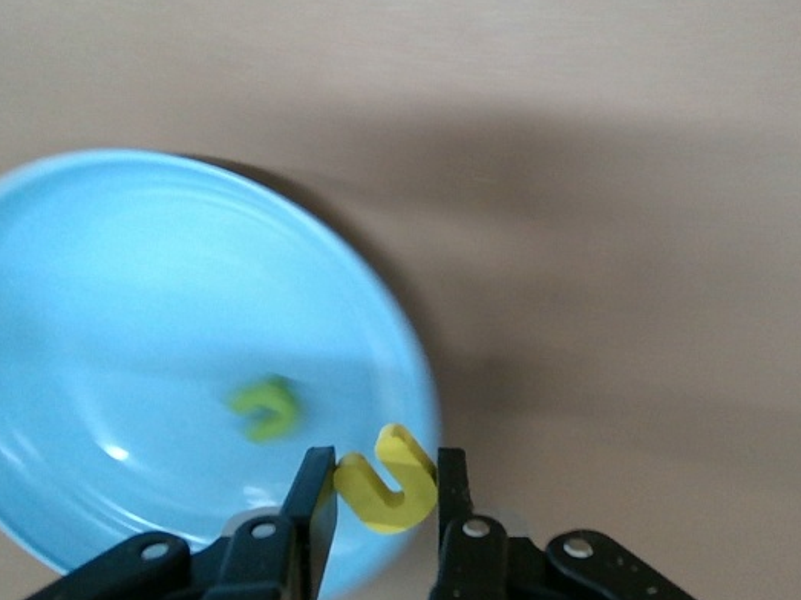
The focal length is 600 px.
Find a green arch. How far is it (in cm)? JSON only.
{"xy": [265, 404], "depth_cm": 23.3}
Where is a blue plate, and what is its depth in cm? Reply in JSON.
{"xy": [63, 342], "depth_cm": 23.6}
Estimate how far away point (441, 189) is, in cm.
21.0
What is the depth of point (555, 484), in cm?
24.3
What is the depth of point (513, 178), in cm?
20.7
